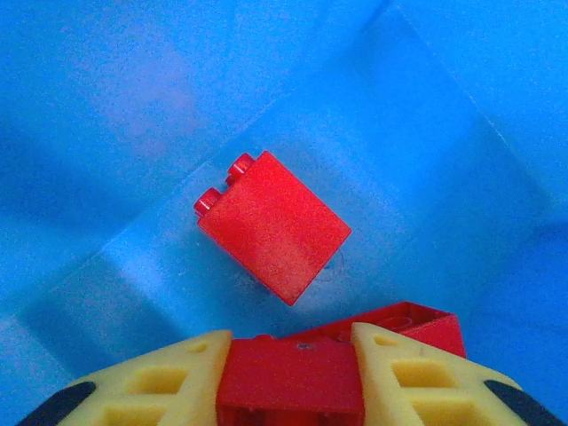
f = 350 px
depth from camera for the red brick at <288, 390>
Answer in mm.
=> 68 mm
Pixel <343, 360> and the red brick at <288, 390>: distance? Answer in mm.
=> 14 mm
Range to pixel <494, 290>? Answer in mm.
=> 154 mm
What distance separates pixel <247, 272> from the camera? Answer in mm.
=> 134 mm
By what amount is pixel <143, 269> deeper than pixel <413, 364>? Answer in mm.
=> 54 mm
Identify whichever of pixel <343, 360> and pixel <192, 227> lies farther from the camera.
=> Pixel <192, 227>
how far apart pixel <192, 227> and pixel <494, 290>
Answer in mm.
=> 134 mm
